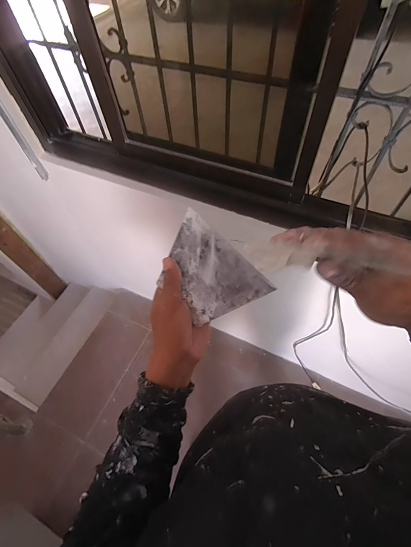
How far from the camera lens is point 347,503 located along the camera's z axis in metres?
0.171

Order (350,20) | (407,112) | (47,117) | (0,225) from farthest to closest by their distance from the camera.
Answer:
1. (0,225)
2. (47,117)
3. (407,112)
4. (350,20)

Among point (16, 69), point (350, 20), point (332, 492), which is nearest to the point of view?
point (332, 492)

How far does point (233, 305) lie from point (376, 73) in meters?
0.632

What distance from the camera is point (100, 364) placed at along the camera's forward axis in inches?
66.89

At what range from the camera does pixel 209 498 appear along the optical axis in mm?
197

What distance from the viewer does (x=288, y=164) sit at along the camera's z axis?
0.685 m

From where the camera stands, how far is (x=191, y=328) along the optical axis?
1.128 feet

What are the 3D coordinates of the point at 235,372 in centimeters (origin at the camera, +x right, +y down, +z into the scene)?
(16.4, 55.1, 156.0)

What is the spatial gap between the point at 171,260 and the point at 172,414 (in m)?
0.183

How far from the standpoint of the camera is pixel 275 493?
0.189 meters

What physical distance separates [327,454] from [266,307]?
3.752 ft

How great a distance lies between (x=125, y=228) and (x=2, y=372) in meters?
1.624

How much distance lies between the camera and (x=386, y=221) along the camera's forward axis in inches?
28.49

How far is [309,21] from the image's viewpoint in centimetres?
47.6

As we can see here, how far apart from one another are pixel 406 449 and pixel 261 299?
1125 millimetres

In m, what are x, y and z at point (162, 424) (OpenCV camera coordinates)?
(-0.049, 0.170, 0.315)

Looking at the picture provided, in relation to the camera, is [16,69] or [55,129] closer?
[16,69]

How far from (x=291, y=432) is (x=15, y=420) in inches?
69.51

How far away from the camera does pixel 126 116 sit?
1006 millimetres

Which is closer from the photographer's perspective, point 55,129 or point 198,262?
point 198,262

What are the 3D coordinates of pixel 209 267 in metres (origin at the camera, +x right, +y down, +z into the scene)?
(0.005, -0.008, 0.350)

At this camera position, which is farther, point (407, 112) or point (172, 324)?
point (407, 112)
